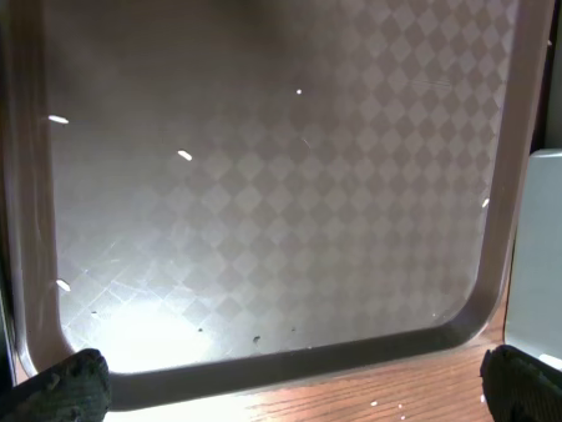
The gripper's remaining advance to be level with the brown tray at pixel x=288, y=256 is 5 inches.
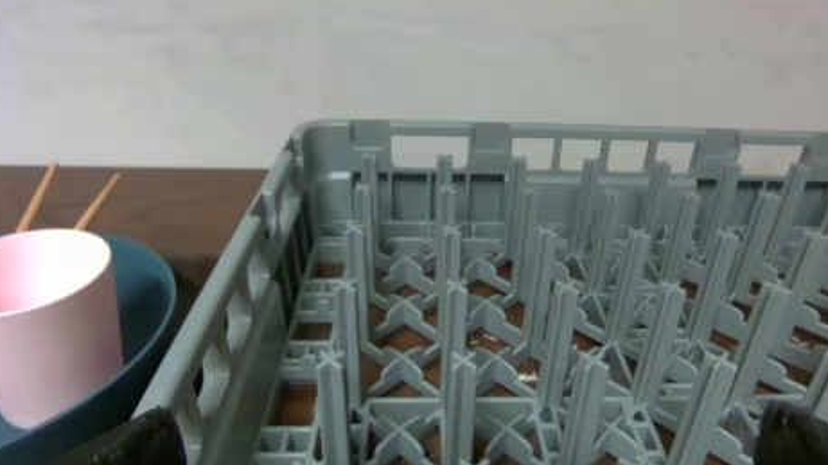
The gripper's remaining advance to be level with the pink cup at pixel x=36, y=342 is 6 inches.
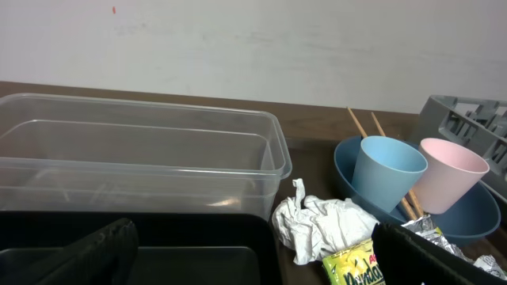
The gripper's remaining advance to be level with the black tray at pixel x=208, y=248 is 5 inches.
